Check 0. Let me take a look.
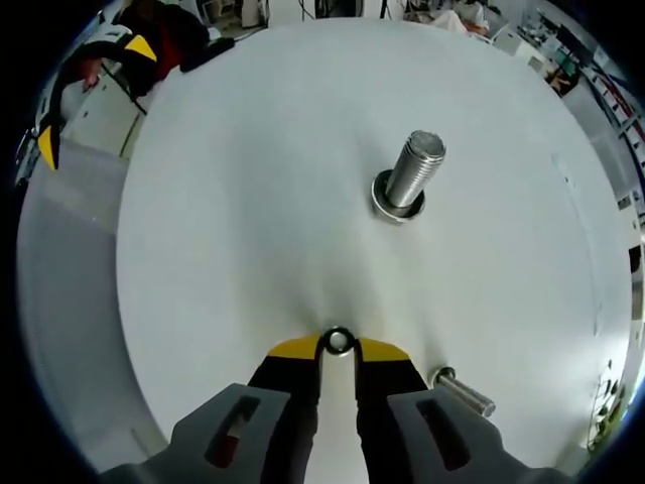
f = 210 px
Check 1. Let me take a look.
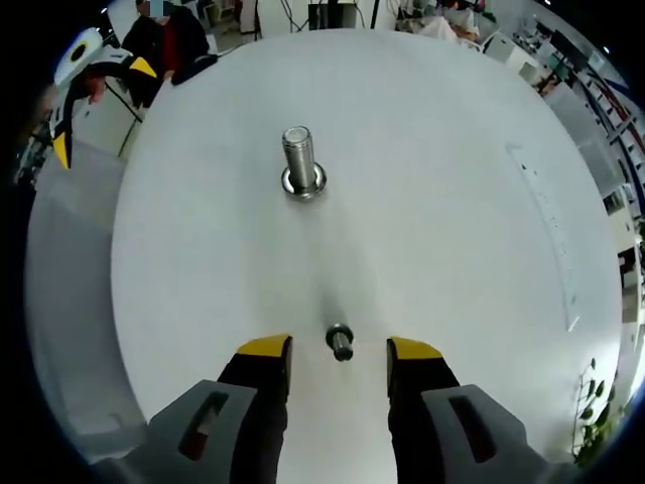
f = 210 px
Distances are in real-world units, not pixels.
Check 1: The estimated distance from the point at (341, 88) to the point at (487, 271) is twenty-eight centimetres.
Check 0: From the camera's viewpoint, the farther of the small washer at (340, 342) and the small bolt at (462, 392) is the small washer.
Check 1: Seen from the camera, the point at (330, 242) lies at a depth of seventeen centimetres.
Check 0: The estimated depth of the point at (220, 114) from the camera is seventeen centimetres.
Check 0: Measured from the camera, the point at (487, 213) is fourteen centimetres away.
